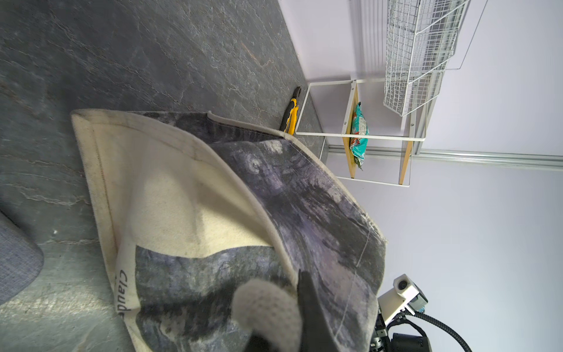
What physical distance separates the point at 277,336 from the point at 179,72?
1.095 ft

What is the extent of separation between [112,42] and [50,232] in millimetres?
197

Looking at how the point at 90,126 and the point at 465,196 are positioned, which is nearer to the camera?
the point at 90,126

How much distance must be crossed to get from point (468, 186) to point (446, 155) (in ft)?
0.463

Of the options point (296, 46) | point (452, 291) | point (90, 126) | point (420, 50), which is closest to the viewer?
point (90, 126)

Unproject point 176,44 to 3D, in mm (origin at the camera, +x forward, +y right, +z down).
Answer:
(284, -157, -174)

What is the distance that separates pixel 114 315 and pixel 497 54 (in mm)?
873

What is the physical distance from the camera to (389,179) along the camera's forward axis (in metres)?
0.923

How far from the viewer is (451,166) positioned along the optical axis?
2.774ft

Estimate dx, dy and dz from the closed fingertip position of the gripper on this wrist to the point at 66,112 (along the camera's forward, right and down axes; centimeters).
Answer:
(10.1, -21.6, -10.7)

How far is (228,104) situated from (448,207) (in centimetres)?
91.5

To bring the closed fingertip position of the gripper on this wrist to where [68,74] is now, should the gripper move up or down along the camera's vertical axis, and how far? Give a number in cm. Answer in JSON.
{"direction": "up", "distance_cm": 14.2}

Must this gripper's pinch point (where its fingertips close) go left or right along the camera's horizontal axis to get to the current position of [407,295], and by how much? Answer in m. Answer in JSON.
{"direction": "right", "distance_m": 0.220}

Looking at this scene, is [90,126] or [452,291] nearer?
[90,126]

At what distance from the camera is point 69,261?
0.207m

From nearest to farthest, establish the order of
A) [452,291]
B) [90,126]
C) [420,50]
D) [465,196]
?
[90,126] < [420,50] < [452,291] < [465,196]

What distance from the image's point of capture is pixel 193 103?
0.316 metres

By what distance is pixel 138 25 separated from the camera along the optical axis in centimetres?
24.1

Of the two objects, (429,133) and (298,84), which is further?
(429,133)

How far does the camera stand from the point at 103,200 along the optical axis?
0.215m

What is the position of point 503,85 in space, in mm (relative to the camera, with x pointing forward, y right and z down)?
(534, 594, -222)

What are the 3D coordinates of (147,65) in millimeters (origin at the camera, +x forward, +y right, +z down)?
(255, -177, -130)

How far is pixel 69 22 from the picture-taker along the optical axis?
19.2 cm

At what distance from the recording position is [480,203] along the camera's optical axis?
0.766 m

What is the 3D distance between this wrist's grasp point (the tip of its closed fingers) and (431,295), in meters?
0.907

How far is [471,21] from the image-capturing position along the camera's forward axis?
16.85 inches

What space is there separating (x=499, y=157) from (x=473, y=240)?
327 millimetres
